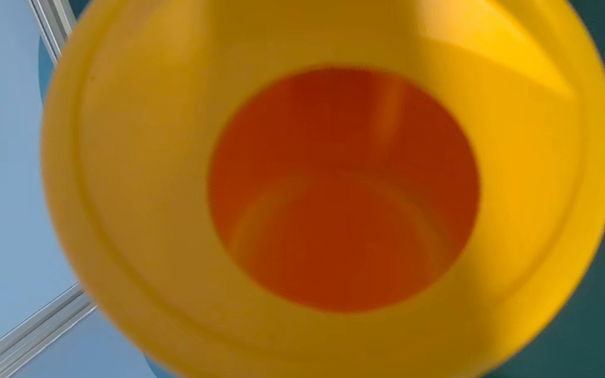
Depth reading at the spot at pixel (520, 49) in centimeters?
6.3 cm
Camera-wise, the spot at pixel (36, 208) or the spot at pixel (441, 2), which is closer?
the spot at pixel (441, 2)
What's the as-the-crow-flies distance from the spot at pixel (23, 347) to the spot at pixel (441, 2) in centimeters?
74.6 cm
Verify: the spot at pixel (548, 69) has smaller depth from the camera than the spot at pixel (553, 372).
yes
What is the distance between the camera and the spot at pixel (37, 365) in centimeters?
64.4 cm
